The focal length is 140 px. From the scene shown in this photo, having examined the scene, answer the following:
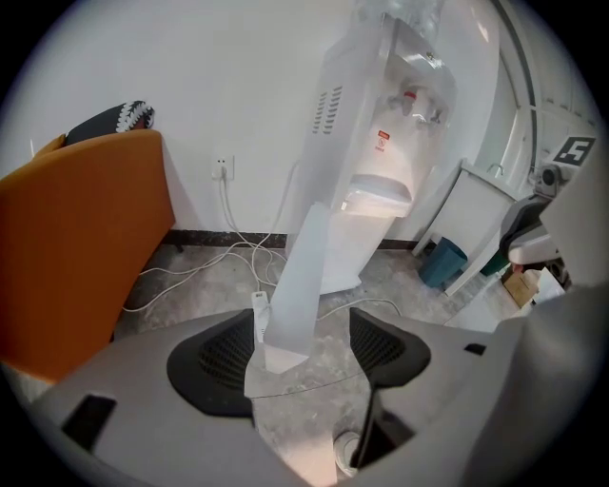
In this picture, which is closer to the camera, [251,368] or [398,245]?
[251,368]

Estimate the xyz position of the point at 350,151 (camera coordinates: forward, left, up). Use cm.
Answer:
(23.5, -8.8, 16.8)

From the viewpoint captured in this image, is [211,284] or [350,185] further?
[211,284]

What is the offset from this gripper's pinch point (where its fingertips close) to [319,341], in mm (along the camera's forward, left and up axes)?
(323, -46, -290)

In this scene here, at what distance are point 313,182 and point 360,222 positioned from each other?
0.192m

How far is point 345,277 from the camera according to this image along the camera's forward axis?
0.618 metres

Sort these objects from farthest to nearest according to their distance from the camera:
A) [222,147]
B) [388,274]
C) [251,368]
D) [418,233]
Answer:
1. [418,233]
2. [388,274]
3. [222,147]
4. [251,368]

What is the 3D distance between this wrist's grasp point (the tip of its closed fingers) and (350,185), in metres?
0.260

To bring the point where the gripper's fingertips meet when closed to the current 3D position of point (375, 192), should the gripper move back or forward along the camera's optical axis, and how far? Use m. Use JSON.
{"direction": "forward", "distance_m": 0.182}

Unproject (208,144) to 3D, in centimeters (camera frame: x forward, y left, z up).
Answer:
(38.2, 32.3, 33.4)

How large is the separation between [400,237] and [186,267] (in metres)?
1.286

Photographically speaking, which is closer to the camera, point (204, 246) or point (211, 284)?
point (211, 284)

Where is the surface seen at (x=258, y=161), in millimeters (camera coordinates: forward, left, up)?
(461, 161, 288)

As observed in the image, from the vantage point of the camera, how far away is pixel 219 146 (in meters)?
0.399

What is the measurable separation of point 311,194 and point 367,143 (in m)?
0.196

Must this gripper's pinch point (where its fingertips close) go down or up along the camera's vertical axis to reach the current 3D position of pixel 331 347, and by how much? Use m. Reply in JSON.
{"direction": "down", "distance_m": 0.309}

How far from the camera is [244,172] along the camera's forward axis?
0.477 m

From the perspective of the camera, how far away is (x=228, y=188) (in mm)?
503

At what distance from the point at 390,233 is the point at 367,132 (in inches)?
32.35

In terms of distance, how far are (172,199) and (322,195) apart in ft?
1.984

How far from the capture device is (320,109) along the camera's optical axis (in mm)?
320

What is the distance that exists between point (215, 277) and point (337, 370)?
1.879 ft

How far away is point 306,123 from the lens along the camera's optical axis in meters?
0.401

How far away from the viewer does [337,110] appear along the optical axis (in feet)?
0.824

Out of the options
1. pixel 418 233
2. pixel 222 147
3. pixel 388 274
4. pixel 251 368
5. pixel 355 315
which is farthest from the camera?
pixel 418 233

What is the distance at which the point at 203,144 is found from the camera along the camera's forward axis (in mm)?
377

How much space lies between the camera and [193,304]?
1.397ft
